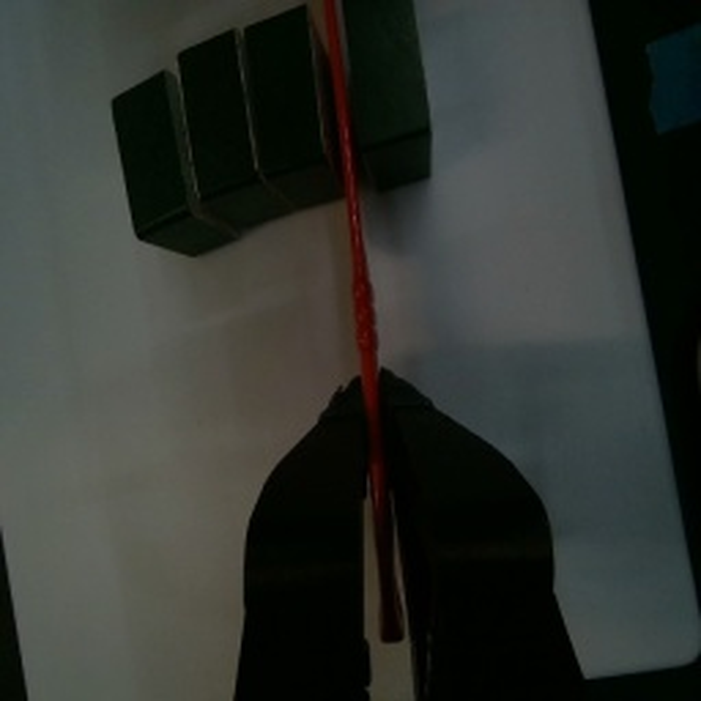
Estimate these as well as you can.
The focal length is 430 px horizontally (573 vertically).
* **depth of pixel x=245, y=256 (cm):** 17.6
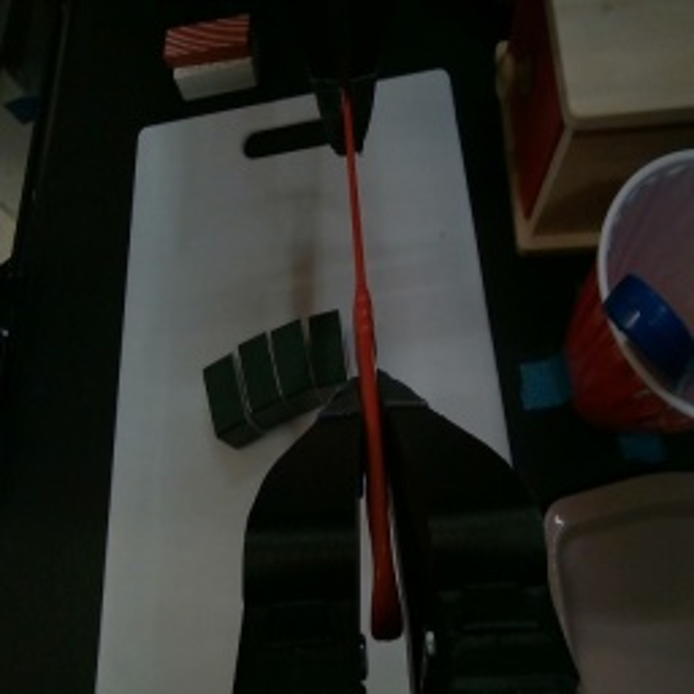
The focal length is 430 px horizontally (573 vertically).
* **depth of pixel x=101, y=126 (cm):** 40.4
